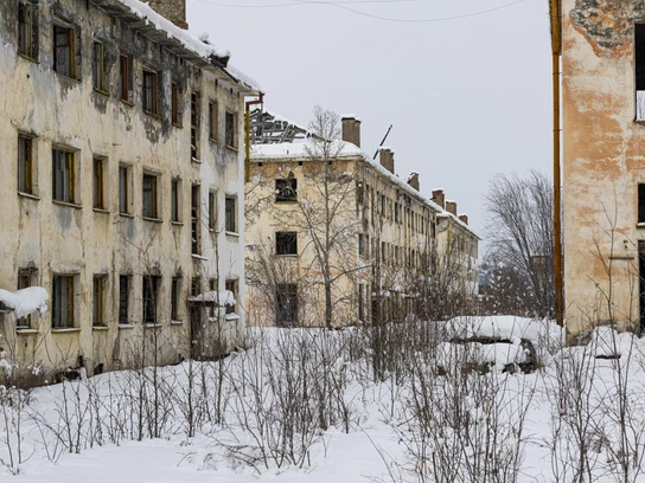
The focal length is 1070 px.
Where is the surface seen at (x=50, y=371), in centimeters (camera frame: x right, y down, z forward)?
(-524, 250, 2072)

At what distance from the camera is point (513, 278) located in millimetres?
39925

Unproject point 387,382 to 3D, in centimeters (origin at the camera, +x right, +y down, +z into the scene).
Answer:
(101, 222, 1665)

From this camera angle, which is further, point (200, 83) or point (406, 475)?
point (200, 83)

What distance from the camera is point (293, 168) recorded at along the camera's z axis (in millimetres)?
46010

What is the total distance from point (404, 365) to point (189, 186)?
1422 centimetres

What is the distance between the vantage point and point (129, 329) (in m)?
24.6

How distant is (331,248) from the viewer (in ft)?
148

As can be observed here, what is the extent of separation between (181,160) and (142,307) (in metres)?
6.05

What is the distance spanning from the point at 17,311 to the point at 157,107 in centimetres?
981

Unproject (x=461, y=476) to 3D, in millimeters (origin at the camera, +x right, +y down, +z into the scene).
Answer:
(1139, 1925, 8677)

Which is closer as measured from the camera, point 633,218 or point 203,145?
point 633,218

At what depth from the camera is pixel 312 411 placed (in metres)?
11.9

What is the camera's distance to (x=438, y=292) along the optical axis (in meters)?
16.8

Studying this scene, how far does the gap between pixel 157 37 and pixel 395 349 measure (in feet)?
41.1

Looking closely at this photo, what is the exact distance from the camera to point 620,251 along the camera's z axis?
70.3 ft

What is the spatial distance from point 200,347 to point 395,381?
3.45 meters

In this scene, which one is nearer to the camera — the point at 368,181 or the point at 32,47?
the point at 32,47

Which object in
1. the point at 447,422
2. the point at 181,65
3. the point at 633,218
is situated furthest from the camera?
the point at 181,65

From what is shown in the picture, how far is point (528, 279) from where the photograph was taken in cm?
4292

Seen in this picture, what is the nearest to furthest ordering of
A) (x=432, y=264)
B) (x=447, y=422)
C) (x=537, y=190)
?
(x=447, y=422) → (x=432, y=264) → (x=537, y=190)

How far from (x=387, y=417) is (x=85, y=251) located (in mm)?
11069

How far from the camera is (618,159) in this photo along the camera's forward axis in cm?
2152
